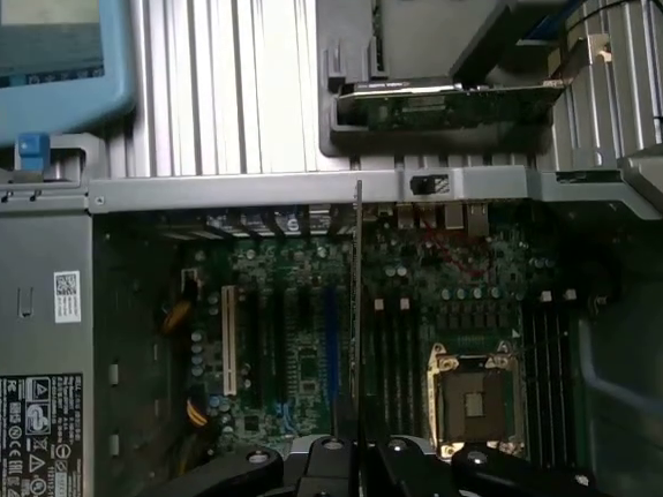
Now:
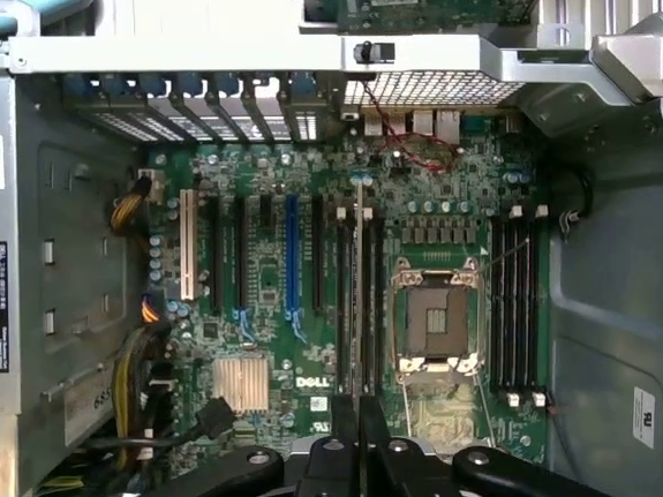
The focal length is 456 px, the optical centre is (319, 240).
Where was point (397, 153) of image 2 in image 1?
[428, 244]
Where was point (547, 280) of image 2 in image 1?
[578, 361]
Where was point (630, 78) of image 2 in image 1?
[662, 198]
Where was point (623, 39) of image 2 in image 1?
[652, 162]
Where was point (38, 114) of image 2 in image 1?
[108, 243]
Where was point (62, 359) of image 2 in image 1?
[125, 478]
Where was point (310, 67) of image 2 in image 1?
[371, 199]
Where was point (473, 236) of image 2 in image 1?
[504, 320]
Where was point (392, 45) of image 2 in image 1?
[446, 176]
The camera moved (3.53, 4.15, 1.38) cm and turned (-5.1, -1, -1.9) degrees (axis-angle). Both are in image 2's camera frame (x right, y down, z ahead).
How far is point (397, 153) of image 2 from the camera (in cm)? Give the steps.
Same point in image 1: (428, 244)
Lens distortion: small
Without the rotation = (428, 244) rotated by (5.1, 1, 1.9) degrees = (437, 207)
Disparity in y = 207 - 153 = 54 px
Pixels from centre = 207 - 240 = -33 px
Depth = (focal length · move down - pixels from centre · move ahead) / disparity = (456 · 4.15 - (-33) · 1.38) / 54 = (1892.4 - (-45.54)) / 54 = 1937.94 / 54 = 35.9 cm
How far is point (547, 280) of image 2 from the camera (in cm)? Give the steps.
Same point in image 1: (578, 361)
Lens distortion: small
Without the rotation = (578, 361) rotated by (5.1, 1, 1.9) degrees = (580, 328)
Disparity in y = 328 - 280 = 48 px
Pixels from centre = 328 - 240 = 88 px
Depth = (focal length · move down - pixels from centre · move ahead) / disparity = (456 · 4.15 - 88 · 1.38) / 48 = (1892.4 - 121.44) / 48 = 1770.96 / 48 = 36.9 cm
